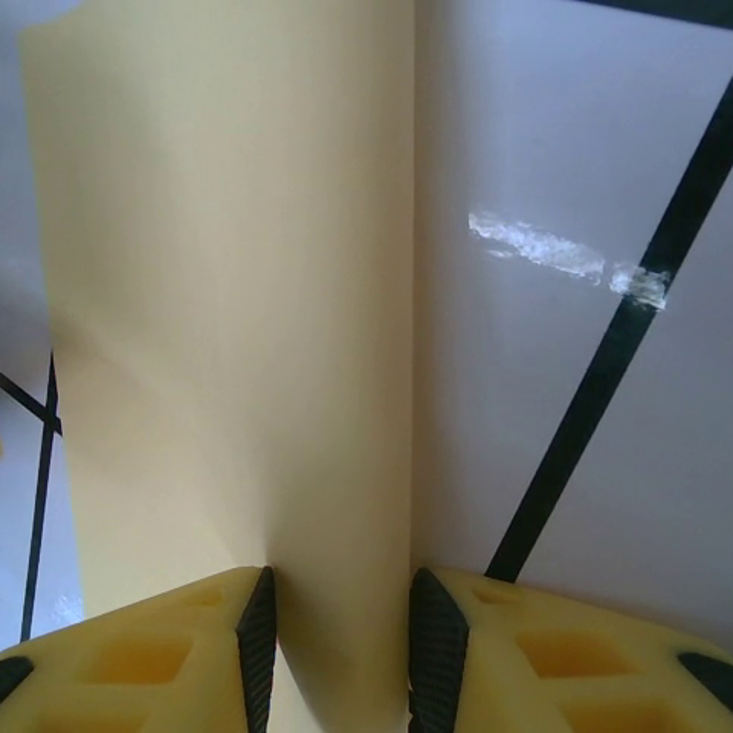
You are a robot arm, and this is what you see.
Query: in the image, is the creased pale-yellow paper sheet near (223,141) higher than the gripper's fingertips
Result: Yes.
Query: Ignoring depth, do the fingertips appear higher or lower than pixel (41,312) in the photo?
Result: Lower.
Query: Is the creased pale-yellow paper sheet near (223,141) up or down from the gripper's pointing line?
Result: Up.
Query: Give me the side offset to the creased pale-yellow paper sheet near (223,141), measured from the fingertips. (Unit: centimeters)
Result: 2.0 centimeters to the left.
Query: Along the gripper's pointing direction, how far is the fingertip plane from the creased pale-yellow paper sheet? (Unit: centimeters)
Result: 3.0 centimeters.
